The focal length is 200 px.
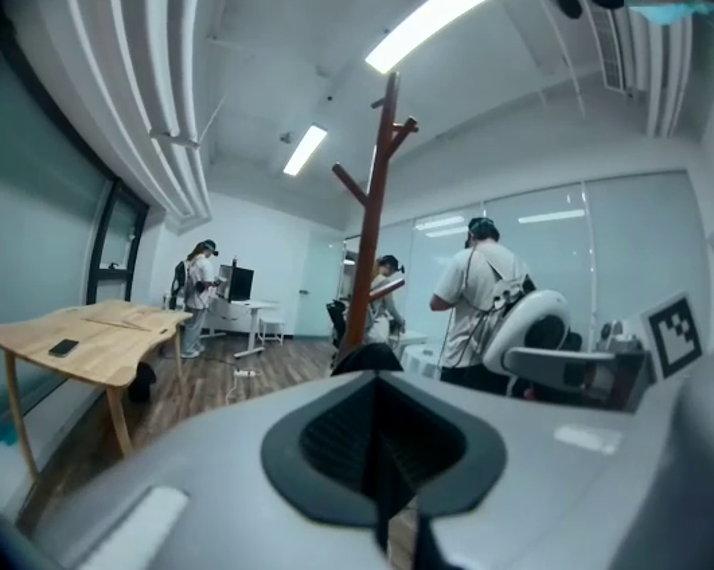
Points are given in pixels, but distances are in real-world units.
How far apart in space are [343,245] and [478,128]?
12.005ft

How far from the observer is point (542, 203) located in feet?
5.200

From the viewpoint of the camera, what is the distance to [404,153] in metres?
3.065

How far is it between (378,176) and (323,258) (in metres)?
4.358

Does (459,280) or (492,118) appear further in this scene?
(492,118)

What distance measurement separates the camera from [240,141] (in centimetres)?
291.4

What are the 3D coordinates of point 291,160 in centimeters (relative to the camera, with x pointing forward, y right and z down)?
(264.2, -99.2, -181.9)

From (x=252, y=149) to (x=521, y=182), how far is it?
4361mm

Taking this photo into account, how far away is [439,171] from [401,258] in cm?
153.9

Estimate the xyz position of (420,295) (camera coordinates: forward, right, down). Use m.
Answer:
(2.833, 0.907, 0.149)

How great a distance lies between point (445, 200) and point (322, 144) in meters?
2.269

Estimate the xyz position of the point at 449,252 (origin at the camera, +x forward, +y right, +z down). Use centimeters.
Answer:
(252.6, 123.7, -43.8)

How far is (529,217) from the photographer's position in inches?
67.60

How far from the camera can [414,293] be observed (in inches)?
115.11

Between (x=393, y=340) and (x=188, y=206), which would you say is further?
(x=188, y=206)

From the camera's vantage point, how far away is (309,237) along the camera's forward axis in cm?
447.2

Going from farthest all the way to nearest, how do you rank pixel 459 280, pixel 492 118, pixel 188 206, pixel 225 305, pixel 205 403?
pixel 225 305 → pixel 188 206 → pixel 492 118 → pixel 205 403 → pixel 459 280

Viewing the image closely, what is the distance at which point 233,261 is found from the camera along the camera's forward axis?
2985mm

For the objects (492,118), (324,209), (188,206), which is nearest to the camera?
(492,118)

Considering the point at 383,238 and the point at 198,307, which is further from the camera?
the point at 383,238

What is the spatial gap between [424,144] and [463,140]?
65.4cm

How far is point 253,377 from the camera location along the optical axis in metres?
2.311

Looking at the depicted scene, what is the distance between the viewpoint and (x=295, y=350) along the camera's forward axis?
145.53 inches
